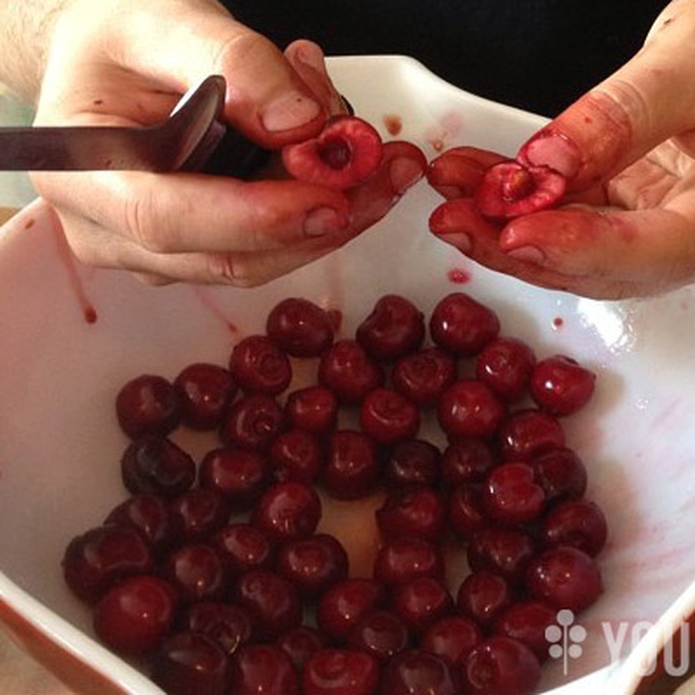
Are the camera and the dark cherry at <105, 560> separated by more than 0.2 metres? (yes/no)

Yes.

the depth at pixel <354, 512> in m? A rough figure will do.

Roughly 0.53 metres.

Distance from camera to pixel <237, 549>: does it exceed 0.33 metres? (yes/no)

Yes.

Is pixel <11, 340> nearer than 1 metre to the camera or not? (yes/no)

Yes.

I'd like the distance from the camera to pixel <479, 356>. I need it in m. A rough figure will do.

0.54 metres, roughly.

